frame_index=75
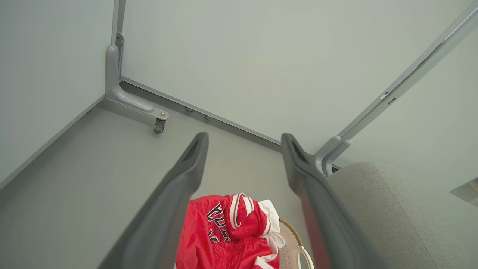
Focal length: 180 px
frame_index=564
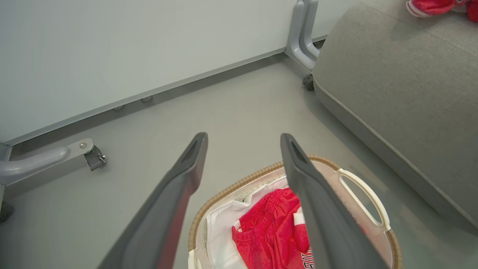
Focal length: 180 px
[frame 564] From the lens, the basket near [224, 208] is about 347 mm away.
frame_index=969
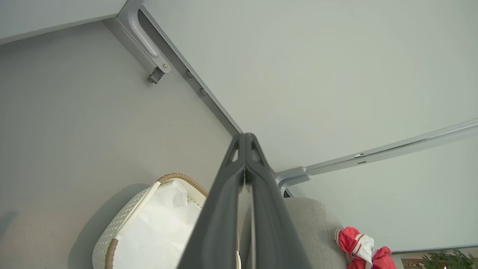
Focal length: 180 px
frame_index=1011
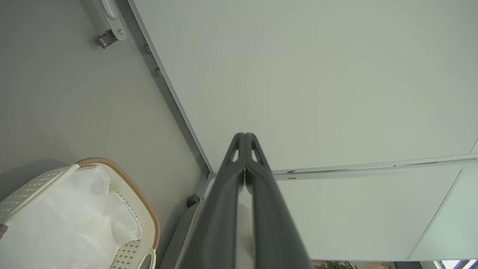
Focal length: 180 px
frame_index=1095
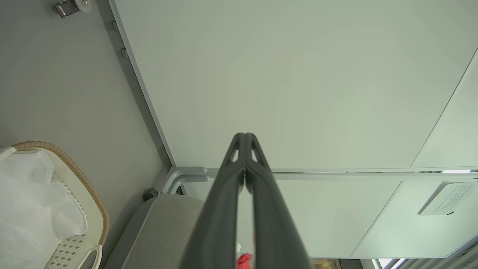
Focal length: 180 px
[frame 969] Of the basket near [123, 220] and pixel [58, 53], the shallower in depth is the basket near [123, 220].
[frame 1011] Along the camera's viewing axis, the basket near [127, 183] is 397 mm out.
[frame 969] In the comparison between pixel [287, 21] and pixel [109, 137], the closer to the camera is pixel [109, 137].
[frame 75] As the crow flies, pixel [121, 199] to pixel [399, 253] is 737 mm.
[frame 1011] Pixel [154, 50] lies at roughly 650 mm from the camera.
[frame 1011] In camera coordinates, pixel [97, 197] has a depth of 397 mm.
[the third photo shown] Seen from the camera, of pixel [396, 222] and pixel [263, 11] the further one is pixel [396, 222].
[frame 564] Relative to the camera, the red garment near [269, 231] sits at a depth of 350 mm.
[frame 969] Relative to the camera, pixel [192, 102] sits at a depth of 791 mm.
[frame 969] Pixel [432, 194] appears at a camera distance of 869 mm.
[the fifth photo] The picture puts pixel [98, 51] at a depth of 593 mm.
